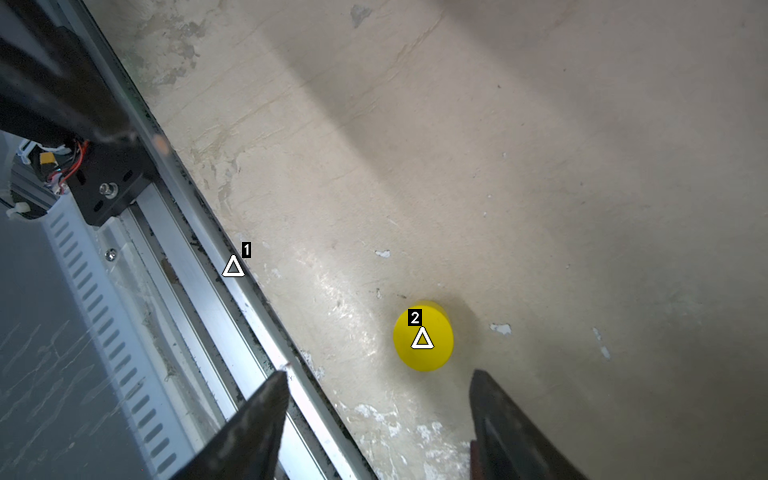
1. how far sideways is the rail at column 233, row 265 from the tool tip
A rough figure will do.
Left 108 millimeters
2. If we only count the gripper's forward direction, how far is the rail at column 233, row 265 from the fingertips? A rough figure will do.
111 millimeters
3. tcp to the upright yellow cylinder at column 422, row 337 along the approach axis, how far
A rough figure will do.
38 millimeters
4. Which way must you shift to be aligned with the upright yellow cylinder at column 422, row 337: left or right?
Right
